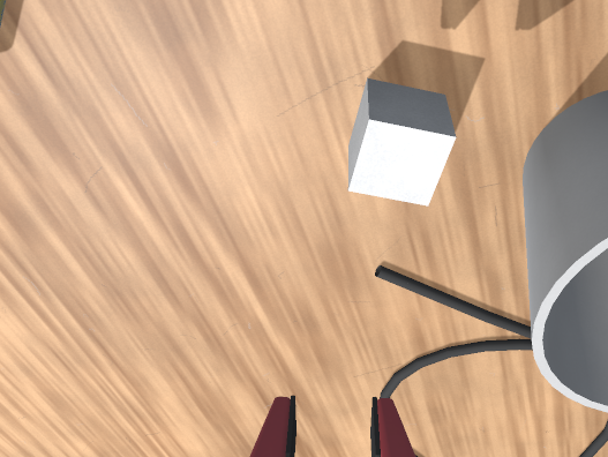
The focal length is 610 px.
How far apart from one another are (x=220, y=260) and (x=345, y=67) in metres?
0.104

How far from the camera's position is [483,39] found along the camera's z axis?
0.195 m

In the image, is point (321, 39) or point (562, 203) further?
point (321, 39)

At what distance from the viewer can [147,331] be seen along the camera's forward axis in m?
0.300

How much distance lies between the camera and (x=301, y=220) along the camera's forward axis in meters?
0.249

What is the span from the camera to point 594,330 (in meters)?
0.209

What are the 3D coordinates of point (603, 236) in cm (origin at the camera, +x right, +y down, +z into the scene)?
(7.4, 0.2, 14.8)

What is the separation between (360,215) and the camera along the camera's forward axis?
0.245 metres

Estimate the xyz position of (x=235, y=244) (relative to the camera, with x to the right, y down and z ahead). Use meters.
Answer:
(-0.029, 0.007, 0.259)

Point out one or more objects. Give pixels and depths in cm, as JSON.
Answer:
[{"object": "block", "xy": [399, 142], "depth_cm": 19.0}]

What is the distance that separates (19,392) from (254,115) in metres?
0.224

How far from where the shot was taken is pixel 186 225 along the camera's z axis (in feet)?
0.834

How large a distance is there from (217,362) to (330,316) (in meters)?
0.068

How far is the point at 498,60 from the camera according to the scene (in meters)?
0.200

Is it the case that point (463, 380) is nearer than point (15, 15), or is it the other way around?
point (15, 15)

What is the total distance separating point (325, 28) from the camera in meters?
0.196

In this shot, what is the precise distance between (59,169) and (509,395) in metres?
0.243
